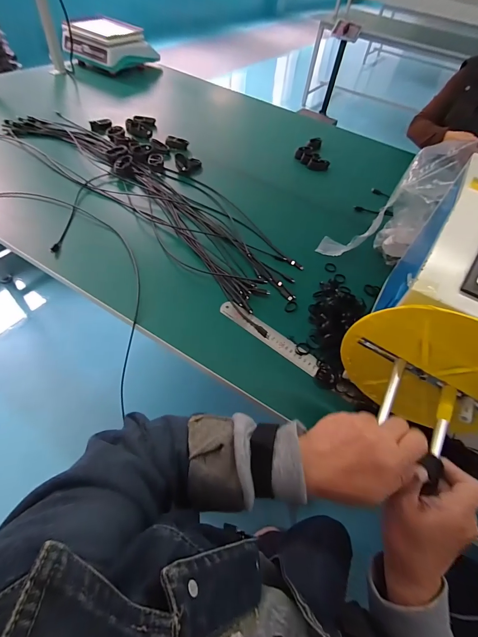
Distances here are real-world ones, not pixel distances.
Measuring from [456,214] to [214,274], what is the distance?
0.42 metres

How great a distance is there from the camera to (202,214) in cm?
78.9

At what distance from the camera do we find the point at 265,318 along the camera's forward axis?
59.9 centimetres

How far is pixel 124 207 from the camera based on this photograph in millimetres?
773

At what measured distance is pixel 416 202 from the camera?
23.33 inches

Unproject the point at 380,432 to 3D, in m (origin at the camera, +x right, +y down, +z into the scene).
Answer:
(0.130, 0.104, 0.281)

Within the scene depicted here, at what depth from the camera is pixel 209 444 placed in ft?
0.96

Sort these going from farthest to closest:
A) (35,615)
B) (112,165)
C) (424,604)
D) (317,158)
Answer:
(317,158), (112,165), (424,604), (35,615)

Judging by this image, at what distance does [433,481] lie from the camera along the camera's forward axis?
0.29 metres

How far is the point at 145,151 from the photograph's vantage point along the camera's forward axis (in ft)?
3.06

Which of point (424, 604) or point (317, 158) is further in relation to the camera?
point (317, 158)

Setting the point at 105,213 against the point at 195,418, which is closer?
the point at 195,418

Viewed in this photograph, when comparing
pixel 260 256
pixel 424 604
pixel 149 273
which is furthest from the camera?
pixel 260 256

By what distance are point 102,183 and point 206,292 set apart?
0.48 meters

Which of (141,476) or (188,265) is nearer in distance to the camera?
(141,476)

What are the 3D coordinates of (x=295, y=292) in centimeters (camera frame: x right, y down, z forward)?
(12.0, -5.6, 64.9)

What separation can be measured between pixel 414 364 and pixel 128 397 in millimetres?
479

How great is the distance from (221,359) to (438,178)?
552 mm

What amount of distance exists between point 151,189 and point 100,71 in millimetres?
1020

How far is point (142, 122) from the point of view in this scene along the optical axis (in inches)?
41.27

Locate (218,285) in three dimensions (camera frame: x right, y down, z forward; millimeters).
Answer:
(-42, -68, 637)

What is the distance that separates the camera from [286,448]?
28.5cm

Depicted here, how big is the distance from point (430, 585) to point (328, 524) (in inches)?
17.43
